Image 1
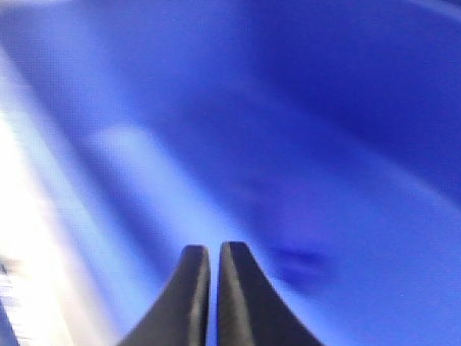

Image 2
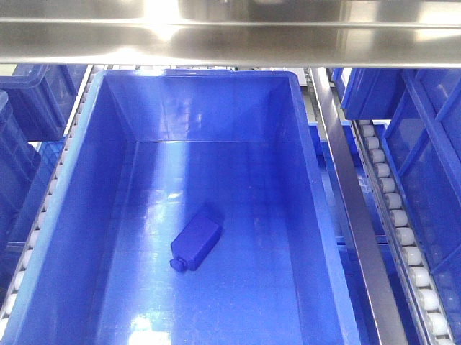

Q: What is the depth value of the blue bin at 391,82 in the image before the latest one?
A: 47.6 cm
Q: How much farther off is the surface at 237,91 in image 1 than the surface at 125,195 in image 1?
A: 12.9 cm
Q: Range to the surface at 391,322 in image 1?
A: 38.6 cm
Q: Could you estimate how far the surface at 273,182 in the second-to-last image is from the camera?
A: 50.4 cm
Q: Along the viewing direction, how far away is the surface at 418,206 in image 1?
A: 47.2 cm
